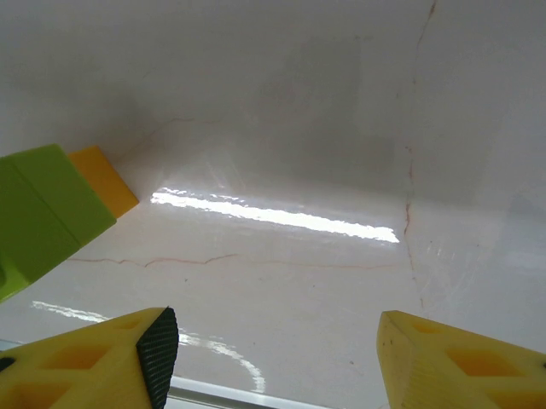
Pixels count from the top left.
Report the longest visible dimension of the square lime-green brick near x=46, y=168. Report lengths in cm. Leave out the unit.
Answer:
3.6
